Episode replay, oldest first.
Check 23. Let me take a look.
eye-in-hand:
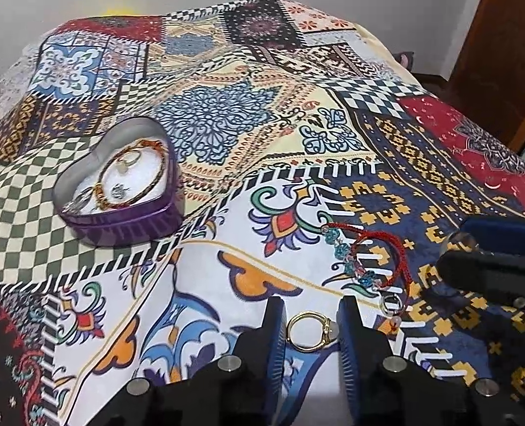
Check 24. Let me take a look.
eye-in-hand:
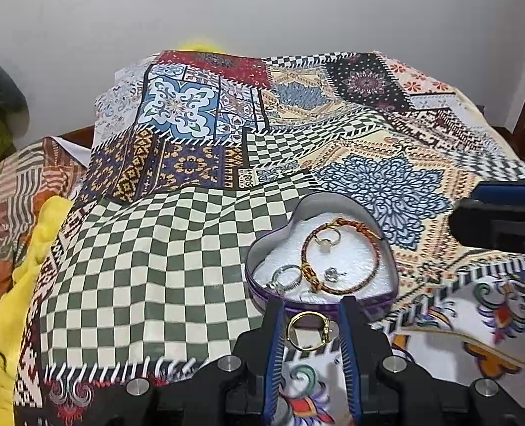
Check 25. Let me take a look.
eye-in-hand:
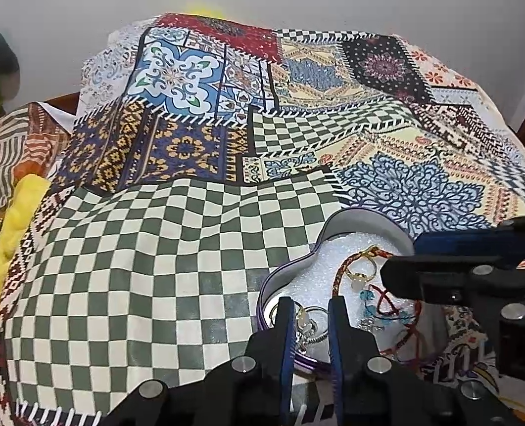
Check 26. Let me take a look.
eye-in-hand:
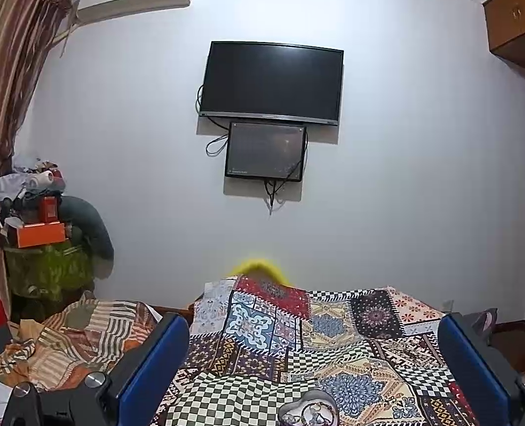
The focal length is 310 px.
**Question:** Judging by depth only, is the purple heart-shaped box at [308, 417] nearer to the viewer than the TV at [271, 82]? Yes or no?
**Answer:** Yes.

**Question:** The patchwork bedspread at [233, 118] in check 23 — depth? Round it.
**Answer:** Roughly 26 centimetres.

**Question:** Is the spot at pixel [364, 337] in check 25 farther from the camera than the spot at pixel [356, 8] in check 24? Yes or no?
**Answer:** No.

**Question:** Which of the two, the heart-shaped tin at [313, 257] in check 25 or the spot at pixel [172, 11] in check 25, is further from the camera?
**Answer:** The spot at pixel [172, 11] in check 25.

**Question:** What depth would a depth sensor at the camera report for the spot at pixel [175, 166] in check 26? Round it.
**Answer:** Roughly 164 centimetres.

